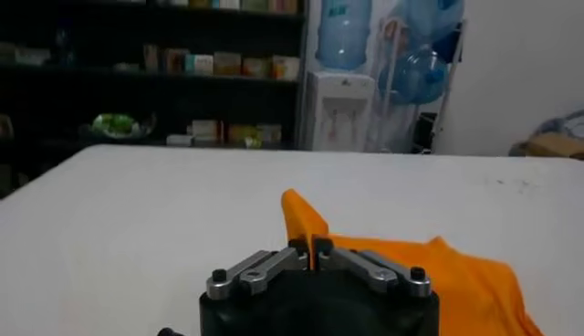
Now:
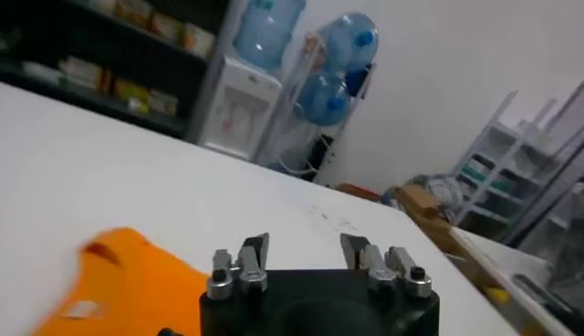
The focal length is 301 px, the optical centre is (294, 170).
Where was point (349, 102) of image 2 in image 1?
[447, 69]
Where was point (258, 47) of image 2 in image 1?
[341, 51]
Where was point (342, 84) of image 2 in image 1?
[433, 54]
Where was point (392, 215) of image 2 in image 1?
[565, 164]
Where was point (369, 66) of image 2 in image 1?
[458, 25]
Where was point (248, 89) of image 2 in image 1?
[344, 93]
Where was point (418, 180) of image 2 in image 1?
[548, 127]
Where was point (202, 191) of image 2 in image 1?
[385, 186]
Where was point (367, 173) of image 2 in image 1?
[482, 138]
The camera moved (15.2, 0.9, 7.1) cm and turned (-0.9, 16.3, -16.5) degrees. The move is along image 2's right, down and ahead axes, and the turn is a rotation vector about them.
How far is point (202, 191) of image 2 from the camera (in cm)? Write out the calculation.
Same point in image 1: (385, 186)
Lens distortion: small
Corrected for the turn = (385, 186) rotated by (0.9, -16.3, 16.5) degrees = (291, 193)
Parallax in x = 291 - 202 = 89 px
Pixels from centre = 291 - 294 = -3 px
Depth = (focal length · move right - pixels from centre · move ahead) / parallax = (301 · 15.2 - (-3) · 7.1) / 89 = (4575.2 - (-21.3)) / 89 = 4596.5 / 89 = 51.6 cm
